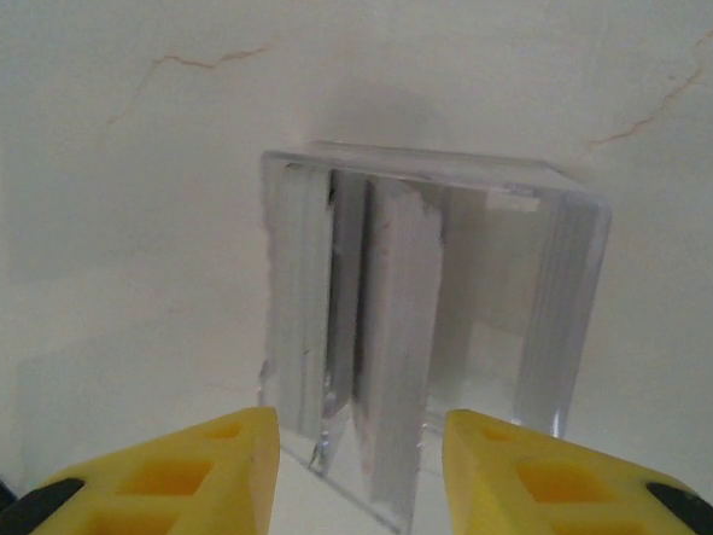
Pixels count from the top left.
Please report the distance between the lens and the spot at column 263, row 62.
19.3 centimetres.
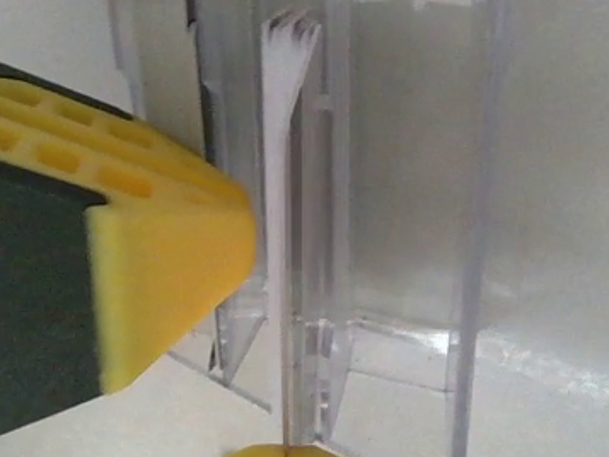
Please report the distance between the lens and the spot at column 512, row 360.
18.4 centimetres.
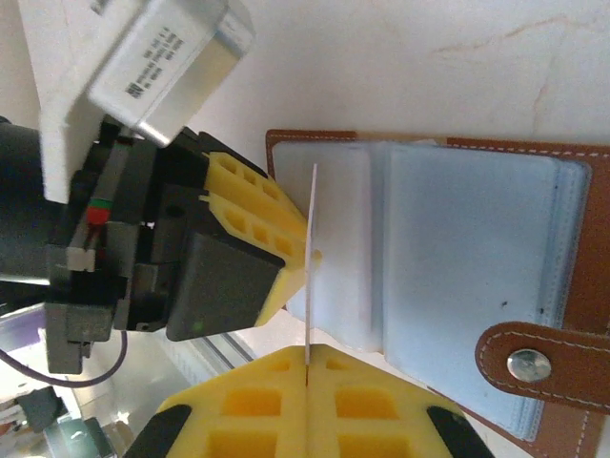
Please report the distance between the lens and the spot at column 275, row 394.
7.0 centimetres.
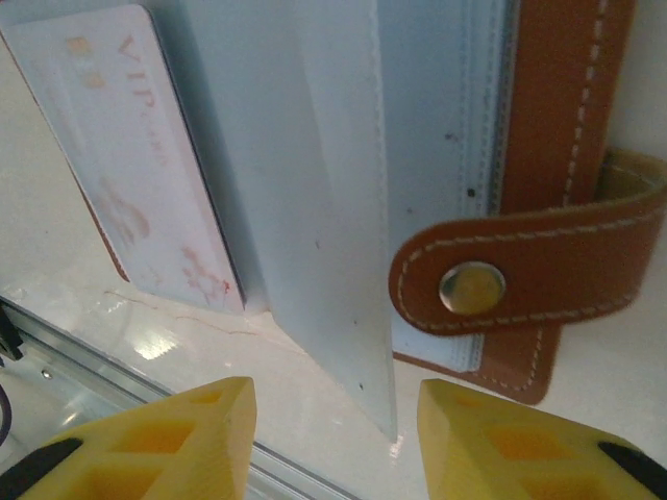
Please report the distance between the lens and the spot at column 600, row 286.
6.5 centimetres.
